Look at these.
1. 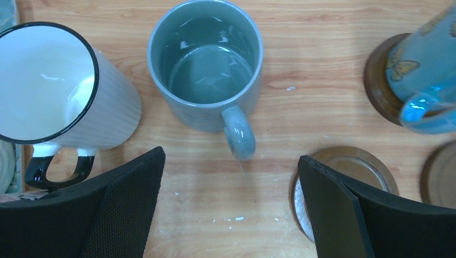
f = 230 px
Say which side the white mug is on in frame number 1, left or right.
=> Left.
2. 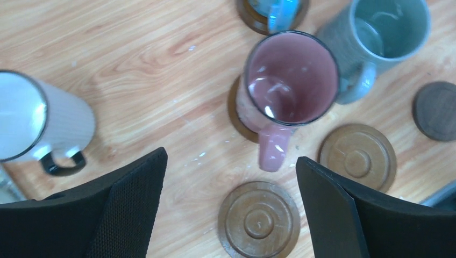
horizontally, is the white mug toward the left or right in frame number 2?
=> Left.
